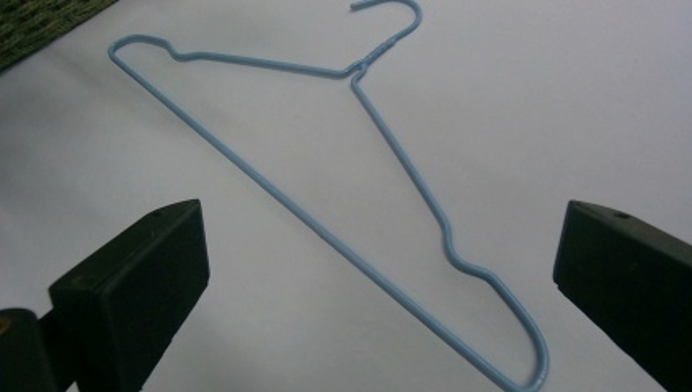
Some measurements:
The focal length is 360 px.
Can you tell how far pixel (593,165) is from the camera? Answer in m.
Depth: 0.212 m.
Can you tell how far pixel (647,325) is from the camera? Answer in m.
Depth: 0.070 m.
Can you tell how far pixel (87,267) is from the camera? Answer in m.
Depth: 0.061 m.
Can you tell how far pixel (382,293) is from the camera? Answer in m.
Depth: 0.192 m.
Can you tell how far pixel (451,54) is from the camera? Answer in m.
Depth: 0.266 m.
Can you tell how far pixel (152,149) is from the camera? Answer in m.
Depth: 0.255 m.
